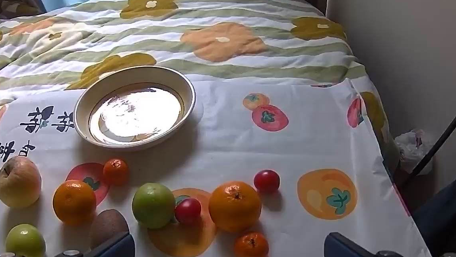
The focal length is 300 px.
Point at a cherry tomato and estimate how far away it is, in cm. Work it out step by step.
Location: (266, 181)
Opposite edges: (253, 181), (279, 181)
Size in pixels = 279 - 253 = 26 px
True size ≈ 3.3 cm
Distance = focal length · true size / size in pixels = 300 · 3.3 / 26 = 38.1 cm
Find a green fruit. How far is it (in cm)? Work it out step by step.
Location: (154, 201)
Opposite edges: (153, 183), (153, 228)
Size in pixels = 228 - 183 = 45 px
True size ≈ 5.3 cm
Distance = focal length · true size / size in pixels = 300 · 5.3 / 45 = 35.3 cm
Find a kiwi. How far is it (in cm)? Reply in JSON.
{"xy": [109, 222], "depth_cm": 32.1}
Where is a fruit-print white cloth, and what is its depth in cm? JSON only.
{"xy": [220, 145], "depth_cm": 44.3}
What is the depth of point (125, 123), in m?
0.46
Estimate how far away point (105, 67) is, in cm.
87.0
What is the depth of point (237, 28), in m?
1.04
